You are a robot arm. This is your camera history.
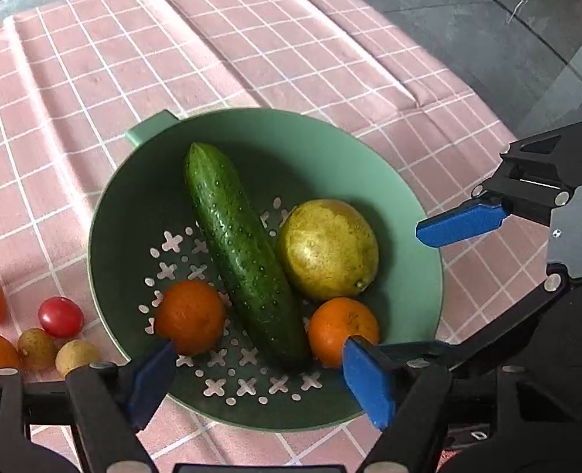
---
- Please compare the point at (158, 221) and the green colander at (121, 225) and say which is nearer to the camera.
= green colander at (121, 225)
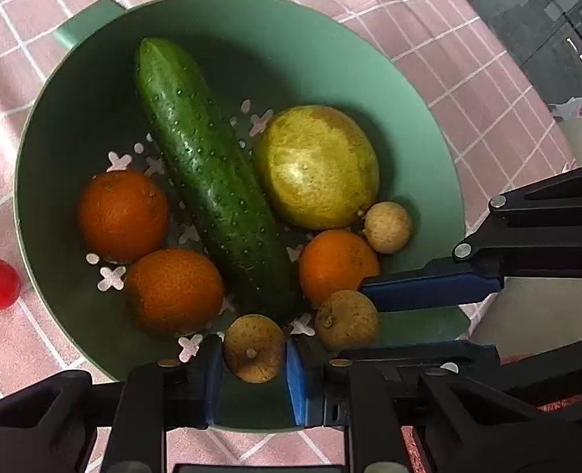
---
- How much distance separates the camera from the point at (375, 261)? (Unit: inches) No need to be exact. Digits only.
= 9
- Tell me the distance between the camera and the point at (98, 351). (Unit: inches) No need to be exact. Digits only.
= 5
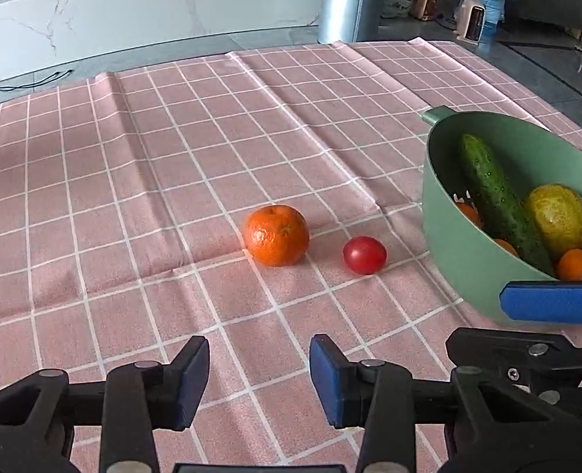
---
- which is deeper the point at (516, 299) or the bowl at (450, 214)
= bowl at (450, 214)
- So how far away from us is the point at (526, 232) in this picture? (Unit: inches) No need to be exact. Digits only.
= 11
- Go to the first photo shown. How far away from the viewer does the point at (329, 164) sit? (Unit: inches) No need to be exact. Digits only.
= 11
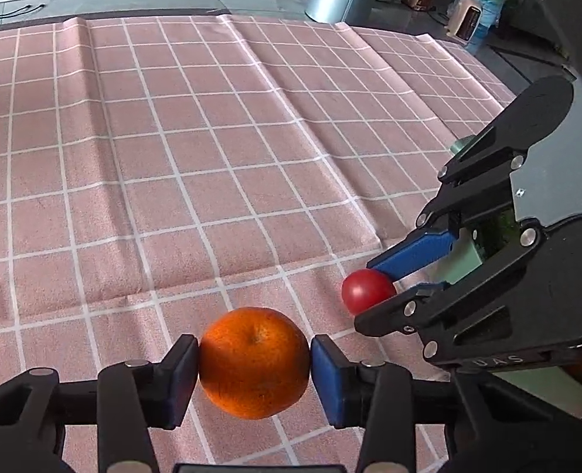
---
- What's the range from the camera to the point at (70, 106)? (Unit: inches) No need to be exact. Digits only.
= 12
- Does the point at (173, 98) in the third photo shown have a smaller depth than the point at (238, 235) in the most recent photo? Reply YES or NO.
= NO
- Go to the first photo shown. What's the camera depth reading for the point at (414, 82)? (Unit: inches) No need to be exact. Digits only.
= 18
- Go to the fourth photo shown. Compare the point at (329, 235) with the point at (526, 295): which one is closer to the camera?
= point at (526, 295)
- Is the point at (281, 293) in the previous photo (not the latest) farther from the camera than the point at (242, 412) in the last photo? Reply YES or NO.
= YES
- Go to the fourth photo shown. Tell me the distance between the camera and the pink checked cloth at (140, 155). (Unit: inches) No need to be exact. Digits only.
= 11
